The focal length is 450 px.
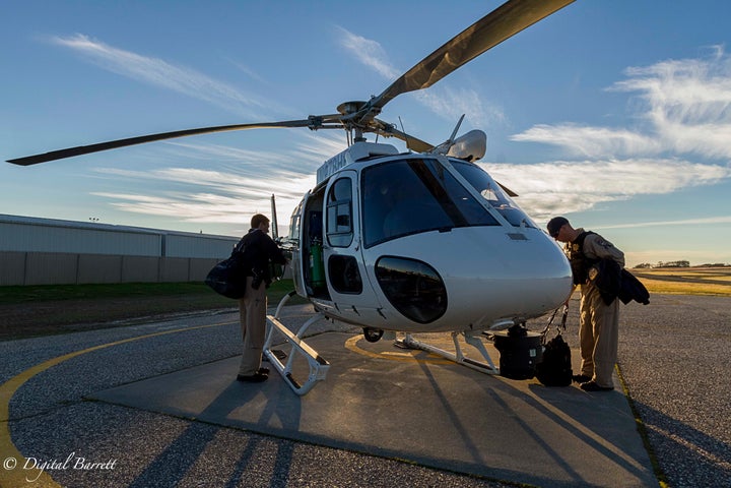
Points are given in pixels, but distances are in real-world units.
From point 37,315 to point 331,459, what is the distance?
14.6 metres

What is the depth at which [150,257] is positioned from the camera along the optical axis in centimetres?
3047

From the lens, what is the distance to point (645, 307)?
1709 centimetres

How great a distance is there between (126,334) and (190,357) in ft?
11.3

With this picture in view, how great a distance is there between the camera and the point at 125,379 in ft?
18.4

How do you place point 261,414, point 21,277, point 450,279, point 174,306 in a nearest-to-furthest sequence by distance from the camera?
1. point 450,279
2. point 261,414
3. point 174,306
4. point 21,277

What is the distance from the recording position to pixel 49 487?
2.97 m

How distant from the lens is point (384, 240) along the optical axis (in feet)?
13.2

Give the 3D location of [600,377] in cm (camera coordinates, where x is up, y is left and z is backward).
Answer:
(-154, -270, -518)

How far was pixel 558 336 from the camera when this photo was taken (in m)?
5.46

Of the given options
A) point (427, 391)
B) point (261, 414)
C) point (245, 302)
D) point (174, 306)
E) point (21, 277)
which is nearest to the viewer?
point (261, 414)

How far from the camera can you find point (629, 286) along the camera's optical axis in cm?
516

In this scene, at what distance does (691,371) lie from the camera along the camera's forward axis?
20.3 ft

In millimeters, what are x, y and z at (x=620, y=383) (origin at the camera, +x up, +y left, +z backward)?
(-1713, -3134, -5531)

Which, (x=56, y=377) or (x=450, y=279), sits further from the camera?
(x=56, y=377)

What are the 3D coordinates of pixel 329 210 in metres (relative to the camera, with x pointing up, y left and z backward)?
(0.35, 0.39, -4.83)

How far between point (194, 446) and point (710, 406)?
16.6ft

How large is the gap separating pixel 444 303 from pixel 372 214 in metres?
1.17

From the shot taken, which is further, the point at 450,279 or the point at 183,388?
the point at 183,388

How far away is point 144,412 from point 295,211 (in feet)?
11.3

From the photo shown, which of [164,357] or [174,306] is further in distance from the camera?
[174,306]

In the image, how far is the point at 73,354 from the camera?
722cm

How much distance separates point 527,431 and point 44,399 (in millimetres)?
4902
